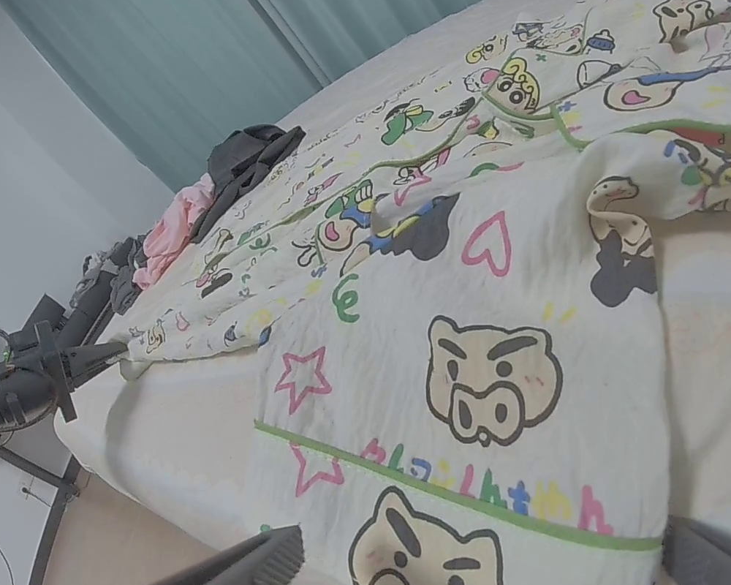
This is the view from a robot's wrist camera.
<question>Between the surface at (x=311, y=168) and the surface at (x=240, y=166), what's closest to the camera?</question>
<answer>surface at (x=311, y=168)</answer>
<question>Judging from the image, how far is the surface at (x=425, y=381) from the surface at (x=240, y=166) in millimeters? Digits only.</question>
<answer>741</answer>
<question>How much distance separates the camera from the surface at (x=139, y=395) in millimeters? Digits only.</question>
<answer>360</answer>
<question>distance the surface at (x=181, y=445) and the surface at (x=255, y=82)
[millimeters] Digits only.</question>
<answer>2042</answer>
